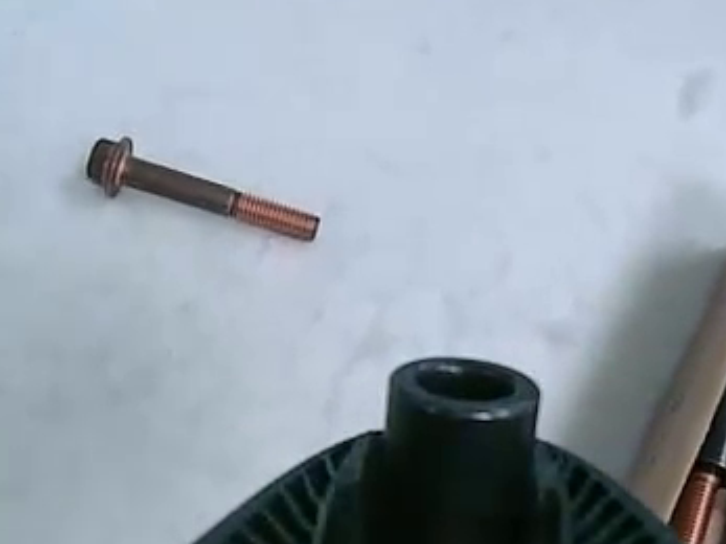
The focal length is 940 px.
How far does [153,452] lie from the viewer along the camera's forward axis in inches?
11.07

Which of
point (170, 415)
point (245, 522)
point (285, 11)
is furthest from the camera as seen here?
point (285, 11)

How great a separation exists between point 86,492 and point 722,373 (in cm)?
18.1

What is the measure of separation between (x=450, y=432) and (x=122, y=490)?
0.18 meters

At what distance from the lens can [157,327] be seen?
302 millimetres

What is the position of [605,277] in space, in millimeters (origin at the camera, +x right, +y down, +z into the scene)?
(85, 2, 325)

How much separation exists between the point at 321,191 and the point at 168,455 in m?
0.10

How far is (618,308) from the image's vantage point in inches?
12.57

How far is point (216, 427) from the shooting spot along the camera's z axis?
0.940ft

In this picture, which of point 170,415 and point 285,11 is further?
point 285,11

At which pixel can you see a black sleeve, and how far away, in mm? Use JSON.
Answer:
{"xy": [457, 505], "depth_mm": 119}

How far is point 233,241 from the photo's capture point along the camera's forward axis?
32.1 cm

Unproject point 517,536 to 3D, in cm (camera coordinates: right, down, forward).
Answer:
(2.1, 3.5, 12.3)

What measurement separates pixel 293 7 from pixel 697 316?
0.638 feet

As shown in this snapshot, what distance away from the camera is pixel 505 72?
0.37m

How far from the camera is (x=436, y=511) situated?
120 mm

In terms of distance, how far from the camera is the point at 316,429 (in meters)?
0.29
